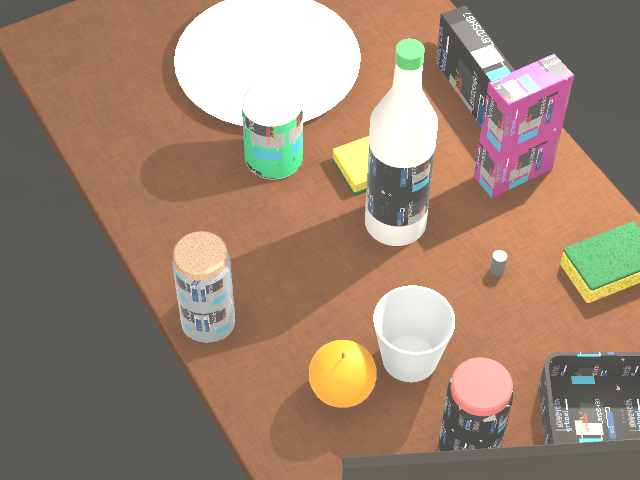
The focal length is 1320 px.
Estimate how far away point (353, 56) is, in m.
1.775
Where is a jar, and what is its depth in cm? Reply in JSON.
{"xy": [476, 406], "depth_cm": 131.0}
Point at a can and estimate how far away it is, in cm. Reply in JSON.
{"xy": [273, 129], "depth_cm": 158.7}
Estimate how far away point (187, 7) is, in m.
1.849
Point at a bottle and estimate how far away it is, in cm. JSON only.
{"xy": [401, 153], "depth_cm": 146.8}
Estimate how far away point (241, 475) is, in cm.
218.5
